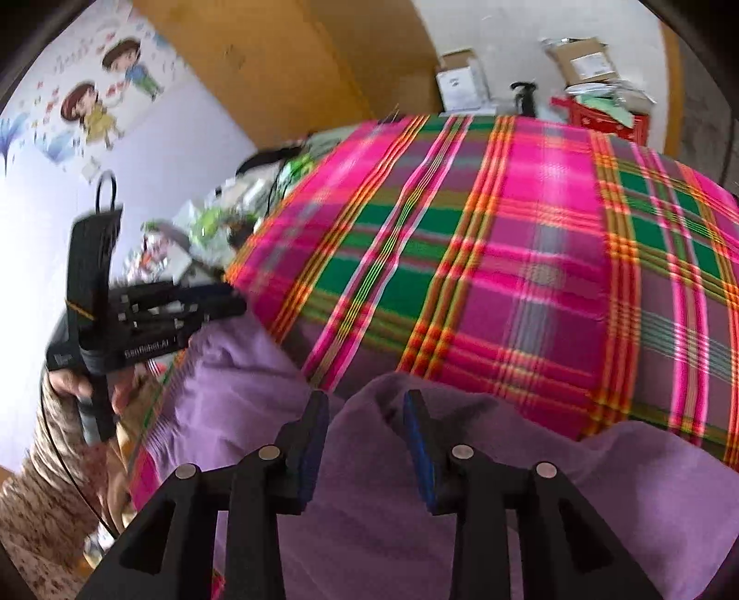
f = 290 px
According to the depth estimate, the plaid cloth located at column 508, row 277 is seventeen centimetres from the camera.
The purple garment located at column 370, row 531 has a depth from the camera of thirteen centimetres.
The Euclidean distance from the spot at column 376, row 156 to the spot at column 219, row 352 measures thirty-one centimetres.
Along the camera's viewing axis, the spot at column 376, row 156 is thirty-three centimetres out.
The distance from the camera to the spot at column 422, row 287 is twenty centimetres.
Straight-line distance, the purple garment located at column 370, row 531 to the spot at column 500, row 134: thirty-nine centimetres.
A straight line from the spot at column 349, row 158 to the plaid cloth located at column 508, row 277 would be thirty-one centimetres long.
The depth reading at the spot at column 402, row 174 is twenty-eight centimetres.
